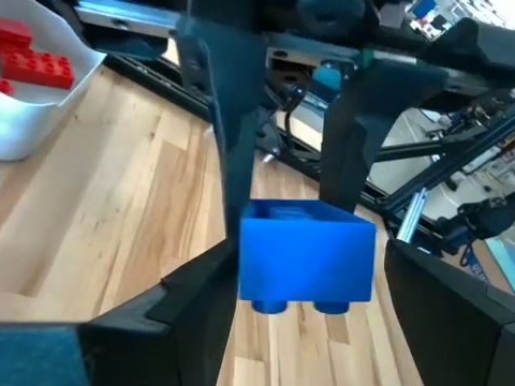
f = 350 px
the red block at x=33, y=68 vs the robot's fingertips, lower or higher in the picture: higher
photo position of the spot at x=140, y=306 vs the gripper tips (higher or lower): lower
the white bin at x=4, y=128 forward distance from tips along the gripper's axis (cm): 18.3
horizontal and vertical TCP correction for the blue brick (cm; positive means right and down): -0.5, -1.4
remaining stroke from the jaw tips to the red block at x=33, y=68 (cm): 29.3
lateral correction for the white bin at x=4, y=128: left
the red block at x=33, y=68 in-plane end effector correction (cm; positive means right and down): -28.2, -5.9
